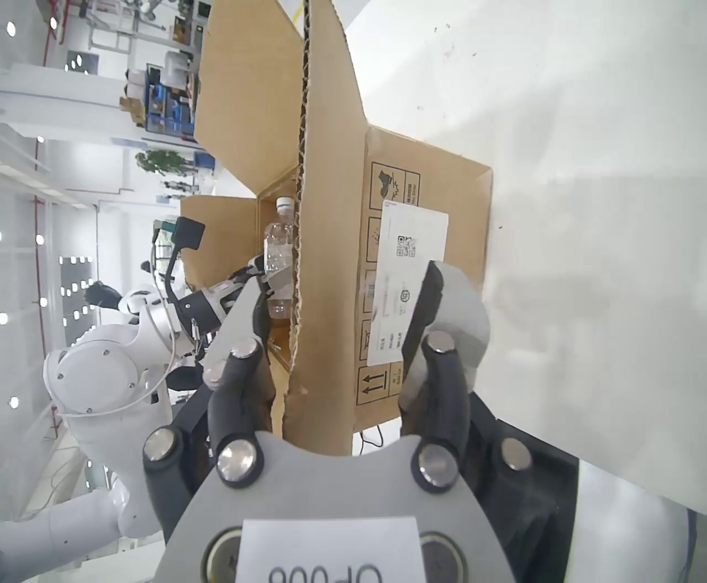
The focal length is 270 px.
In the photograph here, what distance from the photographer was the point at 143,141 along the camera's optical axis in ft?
14.328

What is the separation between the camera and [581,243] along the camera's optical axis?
0.614 feet

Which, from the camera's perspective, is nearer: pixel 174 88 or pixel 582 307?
pixel 582 307

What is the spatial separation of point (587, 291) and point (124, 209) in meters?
7.114

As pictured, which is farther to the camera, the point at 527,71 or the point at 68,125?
the point at 68,125

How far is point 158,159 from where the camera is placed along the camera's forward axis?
4775 mm

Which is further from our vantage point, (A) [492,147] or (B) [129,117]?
(B) [129,117]

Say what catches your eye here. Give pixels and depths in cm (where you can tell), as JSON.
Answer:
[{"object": "white label", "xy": [409, 249], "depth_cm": 20.1}, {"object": "bottle", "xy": [279, 249]}]

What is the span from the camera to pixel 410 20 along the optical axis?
1.114ft

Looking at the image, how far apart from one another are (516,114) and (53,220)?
739.5cm

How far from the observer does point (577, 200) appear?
18.9 cm

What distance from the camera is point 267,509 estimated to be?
0.051 meters

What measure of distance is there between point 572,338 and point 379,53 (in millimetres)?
474

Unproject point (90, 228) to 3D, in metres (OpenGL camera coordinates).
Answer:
(-5.052, 1.100, -5.068)

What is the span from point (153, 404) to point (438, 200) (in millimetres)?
381

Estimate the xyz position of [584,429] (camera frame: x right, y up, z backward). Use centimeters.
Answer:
(17.6, -10.6, -17.7)

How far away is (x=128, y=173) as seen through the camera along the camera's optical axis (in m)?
5.053

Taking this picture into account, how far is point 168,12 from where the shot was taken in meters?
3.428
